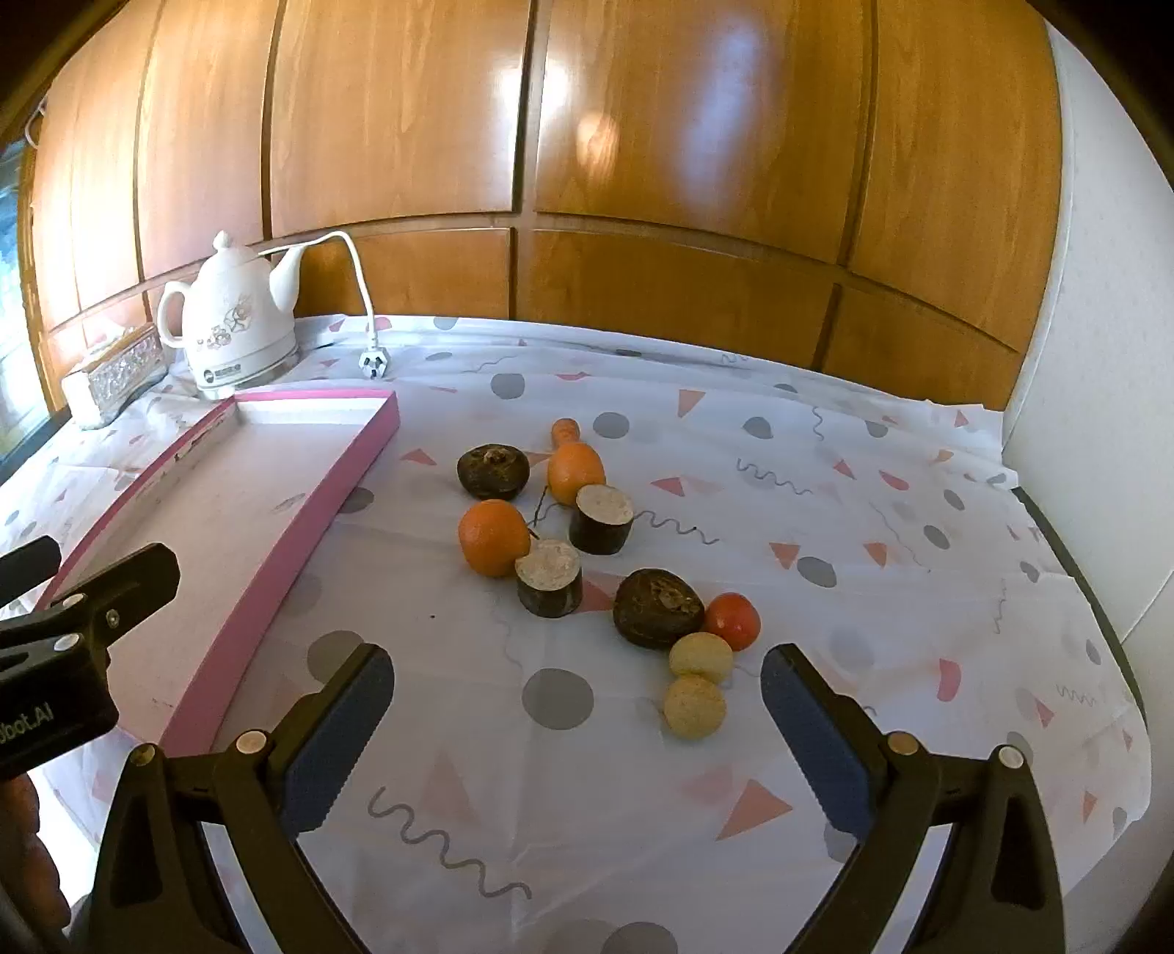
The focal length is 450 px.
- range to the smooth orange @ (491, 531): 22 centimetres
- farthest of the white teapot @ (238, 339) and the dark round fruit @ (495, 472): The white teapot
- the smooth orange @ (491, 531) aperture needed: 3 centimetres
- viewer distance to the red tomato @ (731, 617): 20 centimetres
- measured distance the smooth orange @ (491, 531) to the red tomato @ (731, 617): 12 centimetres
